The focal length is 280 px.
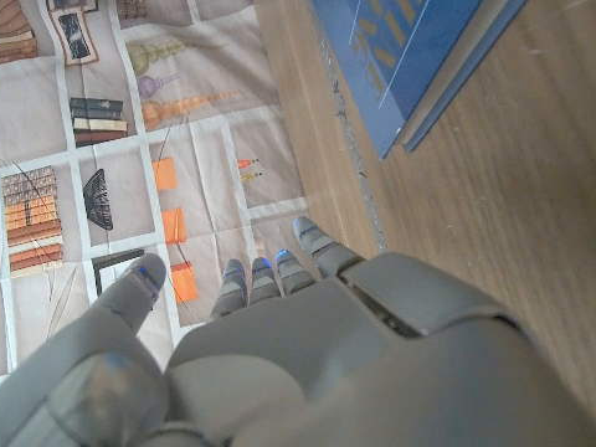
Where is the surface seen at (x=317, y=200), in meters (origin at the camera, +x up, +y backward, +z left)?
(0.034, -0.462, -0.027)

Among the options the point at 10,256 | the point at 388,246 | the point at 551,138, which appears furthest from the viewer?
the point at 10,256

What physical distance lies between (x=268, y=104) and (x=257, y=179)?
14.0 centimetres

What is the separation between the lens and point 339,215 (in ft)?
1.221

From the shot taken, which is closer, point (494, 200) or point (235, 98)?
point (494, 200)

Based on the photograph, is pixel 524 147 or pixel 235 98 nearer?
pixel 524 147

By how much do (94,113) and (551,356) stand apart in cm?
67.4

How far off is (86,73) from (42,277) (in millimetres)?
382

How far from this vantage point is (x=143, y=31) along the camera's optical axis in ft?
1.738

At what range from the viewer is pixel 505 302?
0.519 ft

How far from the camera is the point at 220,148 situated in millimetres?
522

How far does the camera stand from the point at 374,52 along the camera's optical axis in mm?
170

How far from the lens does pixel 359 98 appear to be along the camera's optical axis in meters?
0.200

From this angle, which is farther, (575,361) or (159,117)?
(159,117)

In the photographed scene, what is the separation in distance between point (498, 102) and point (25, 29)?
2.750ft

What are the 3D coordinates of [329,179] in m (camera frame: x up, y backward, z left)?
(0.052, -0.375, -0.037)

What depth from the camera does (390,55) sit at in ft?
0.517

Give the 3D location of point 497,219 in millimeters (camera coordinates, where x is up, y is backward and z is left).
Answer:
(2, -150, -92)

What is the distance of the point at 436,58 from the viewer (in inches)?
5.10

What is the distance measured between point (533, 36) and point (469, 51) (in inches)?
0.83

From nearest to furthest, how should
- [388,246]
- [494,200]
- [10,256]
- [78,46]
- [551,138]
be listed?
[551,138] → [494,200] → [388,246] → [10,256] → [78,46]

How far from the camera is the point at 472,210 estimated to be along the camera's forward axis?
163 millimetres

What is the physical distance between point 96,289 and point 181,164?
26.3 cm
